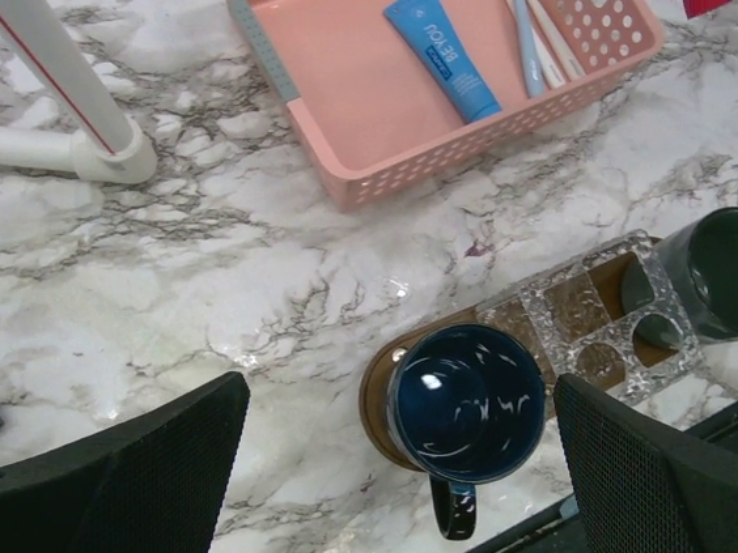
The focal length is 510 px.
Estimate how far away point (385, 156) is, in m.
0.417
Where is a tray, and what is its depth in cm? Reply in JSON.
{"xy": [373, 120], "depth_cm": 42.0}
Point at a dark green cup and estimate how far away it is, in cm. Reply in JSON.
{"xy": [730, 264], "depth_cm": 39.0}
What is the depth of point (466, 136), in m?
0.357
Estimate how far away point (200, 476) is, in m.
0.120
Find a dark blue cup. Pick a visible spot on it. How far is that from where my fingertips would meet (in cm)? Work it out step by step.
Where the fingertips would meet: pixel (399, 385), depth ≈ 14.9 cm
Dark blue cup: pixel (466, 388), depth ≈ 36.1 cm
Forward = object depth − fingertip depth = 36.1 − 14.9 = 21.2 cm
Right of the fingertips ≈ 3.7 cm
Down from the fingertips ≈ 2.9 cm
Total distance = √(forward² + right² + down²) = √(21.2² + 3.7² + 2.9²) = 21.7 cm
